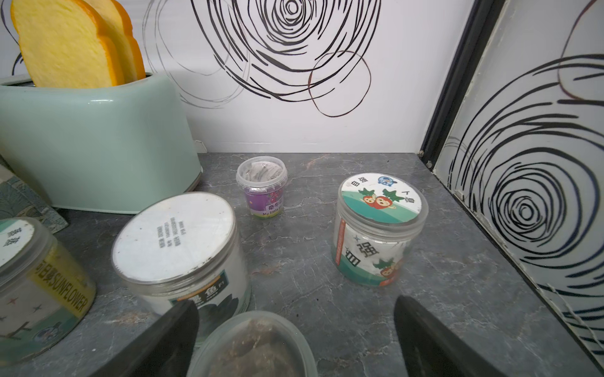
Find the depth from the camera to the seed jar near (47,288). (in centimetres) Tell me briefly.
17.7 cm from the camera.
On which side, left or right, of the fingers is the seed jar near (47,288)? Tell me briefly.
Confirmed: left.
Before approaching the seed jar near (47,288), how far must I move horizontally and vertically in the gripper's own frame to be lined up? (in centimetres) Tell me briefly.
It's 21.0 cm to the left and 6.2 cm down.
